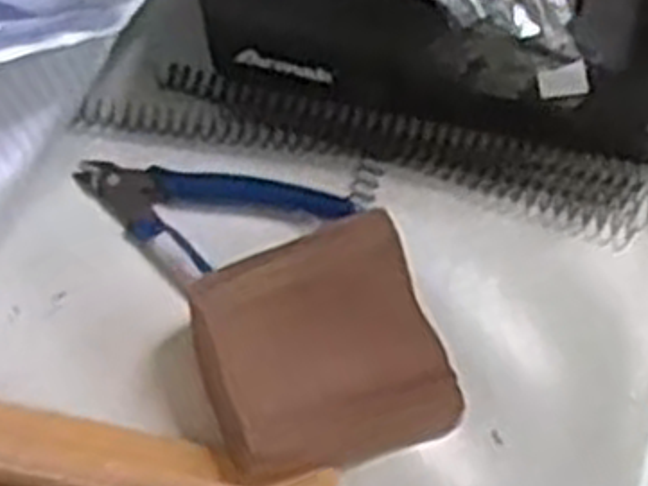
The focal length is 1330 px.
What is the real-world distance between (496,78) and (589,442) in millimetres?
149

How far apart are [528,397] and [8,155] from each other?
0.221 meters

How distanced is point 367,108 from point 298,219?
0.057m

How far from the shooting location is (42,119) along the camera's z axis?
521mm

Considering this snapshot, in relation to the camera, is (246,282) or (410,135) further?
(410,135)

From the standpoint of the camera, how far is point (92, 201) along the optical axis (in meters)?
0.561

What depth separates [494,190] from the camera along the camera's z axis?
0.559 metres

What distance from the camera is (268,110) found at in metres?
0.574

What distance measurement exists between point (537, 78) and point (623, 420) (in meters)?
0.141

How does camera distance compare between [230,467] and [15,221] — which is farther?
[15,221]

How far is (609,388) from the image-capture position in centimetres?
53.3

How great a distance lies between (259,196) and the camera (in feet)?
1.837

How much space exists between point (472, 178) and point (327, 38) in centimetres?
8.4

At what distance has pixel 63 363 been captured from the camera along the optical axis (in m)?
0.543

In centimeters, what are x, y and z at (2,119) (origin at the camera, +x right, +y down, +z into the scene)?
(-11.9, -4.6, 50.8)

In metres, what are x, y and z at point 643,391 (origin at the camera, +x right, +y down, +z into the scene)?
(0.130, 0.060, 0.534)

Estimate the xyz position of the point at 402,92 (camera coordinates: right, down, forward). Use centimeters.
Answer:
(3.3, -6.3, 56.5)

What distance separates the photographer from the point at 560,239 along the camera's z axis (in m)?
0.549

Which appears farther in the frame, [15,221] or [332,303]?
[15,221]

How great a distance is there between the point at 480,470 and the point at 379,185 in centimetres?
12.7

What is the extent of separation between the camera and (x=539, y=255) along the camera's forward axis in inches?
21.55
